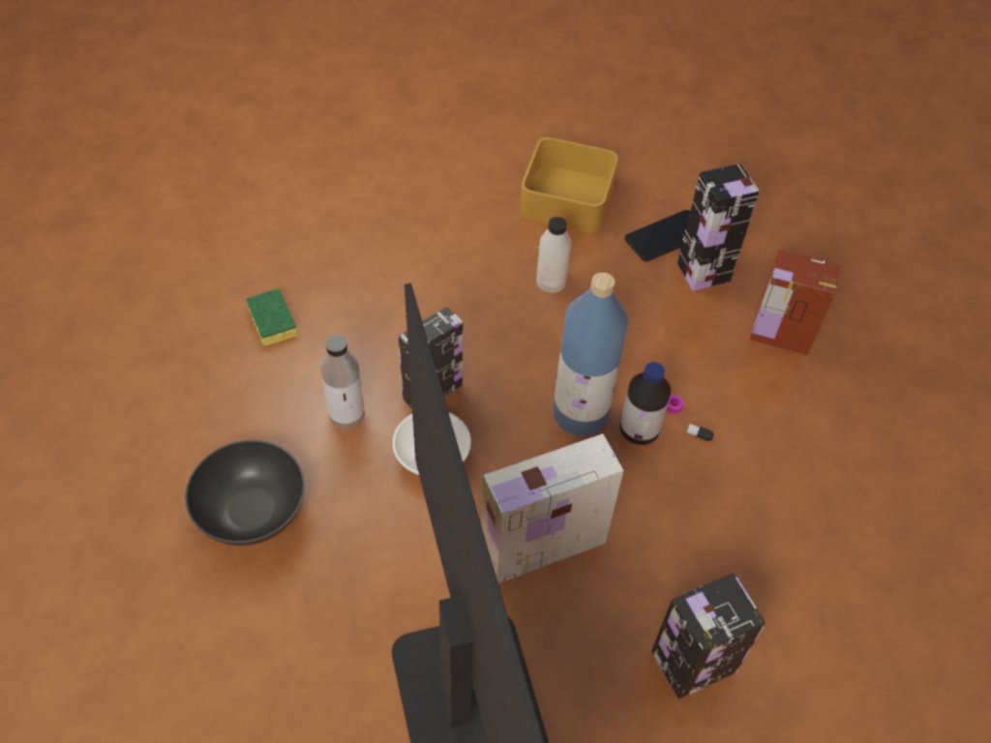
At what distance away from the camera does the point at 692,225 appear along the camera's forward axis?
1727 mm

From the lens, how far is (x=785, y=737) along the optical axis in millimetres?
1340

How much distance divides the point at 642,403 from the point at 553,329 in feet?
0.89

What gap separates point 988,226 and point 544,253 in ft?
2.78

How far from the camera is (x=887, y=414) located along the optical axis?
1.65 metres

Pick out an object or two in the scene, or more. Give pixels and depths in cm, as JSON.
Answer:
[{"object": "plug", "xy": [701, 432], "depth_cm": 159.9}, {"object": "box", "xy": [717, 225], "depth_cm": 166.5}]

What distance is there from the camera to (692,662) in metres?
1.27

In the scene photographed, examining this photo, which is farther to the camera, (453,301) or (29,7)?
(29,7)

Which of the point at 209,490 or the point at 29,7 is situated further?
the point at 29,7

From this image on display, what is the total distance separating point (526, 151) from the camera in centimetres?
198.5

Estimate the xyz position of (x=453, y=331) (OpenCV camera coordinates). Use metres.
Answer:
(-0.062, -0.059, 1.525)

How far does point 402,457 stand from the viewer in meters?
1.55

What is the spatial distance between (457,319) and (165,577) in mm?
547

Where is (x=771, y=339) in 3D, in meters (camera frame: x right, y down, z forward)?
(0.454, -0.053, 1.709)

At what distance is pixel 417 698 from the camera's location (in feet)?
4.41

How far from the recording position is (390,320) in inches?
68.08

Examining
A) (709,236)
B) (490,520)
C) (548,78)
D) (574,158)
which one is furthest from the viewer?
(548,78)

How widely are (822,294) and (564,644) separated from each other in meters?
0.66
